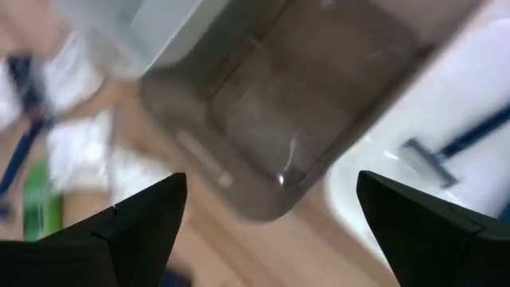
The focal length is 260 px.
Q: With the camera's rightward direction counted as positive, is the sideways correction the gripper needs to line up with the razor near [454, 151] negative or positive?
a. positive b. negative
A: a
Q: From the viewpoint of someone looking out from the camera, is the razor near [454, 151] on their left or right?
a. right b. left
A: a
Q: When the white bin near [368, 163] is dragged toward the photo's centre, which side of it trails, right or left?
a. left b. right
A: b
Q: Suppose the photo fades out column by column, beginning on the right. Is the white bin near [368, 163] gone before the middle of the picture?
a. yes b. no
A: a
